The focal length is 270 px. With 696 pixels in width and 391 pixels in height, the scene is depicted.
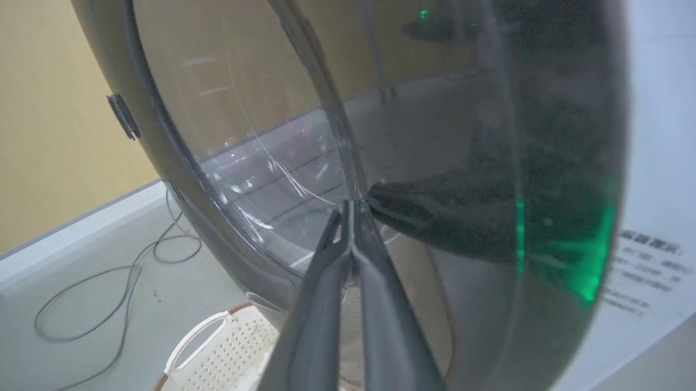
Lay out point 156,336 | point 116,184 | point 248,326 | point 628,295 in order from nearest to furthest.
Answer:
point 628,295, point 248,326, point 156,336, point 116,184

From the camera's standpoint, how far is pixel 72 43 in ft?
2.24

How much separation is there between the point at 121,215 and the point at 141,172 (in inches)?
6.76

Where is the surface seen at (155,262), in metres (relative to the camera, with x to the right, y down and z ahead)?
(-0.565, 0.200, 0.767)

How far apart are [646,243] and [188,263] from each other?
0.89m

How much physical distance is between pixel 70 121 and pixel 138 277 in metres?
0.50

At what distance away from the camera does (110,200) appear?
34.95 inches

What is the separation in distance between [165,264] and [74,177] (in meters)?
0.41

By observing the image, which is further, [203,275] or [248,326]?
[203,275]

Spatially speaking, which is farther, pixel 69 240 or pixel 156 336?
pixel 69 240

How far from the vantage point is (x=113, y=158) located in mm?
853

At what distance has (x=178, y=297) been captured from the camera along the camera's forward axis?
67.1 centimetres

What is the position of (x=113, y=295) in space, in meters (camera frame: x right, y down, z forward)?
(-0.627, 0.272, 0.689)

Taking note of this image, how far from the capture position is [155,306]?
65.4 centimetres

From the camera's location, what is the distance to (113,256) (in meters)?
0.80

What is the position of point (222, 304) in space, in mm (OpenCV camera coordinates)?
(-307, 271, 645)

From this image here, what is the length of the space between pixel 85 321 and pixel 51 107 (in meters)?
0.59

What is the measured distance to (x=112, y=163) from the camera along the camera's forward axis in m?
0.85

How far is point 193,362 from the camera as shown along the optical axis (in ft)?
1.38

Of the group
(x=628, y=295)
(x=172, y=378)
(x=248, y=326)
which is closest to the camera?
(x=628, y=295)

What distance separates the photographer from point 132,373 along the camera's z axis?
1.745 feet

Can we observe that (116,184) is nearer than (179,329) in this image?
No

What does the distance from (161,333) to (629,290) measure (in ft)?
2.59
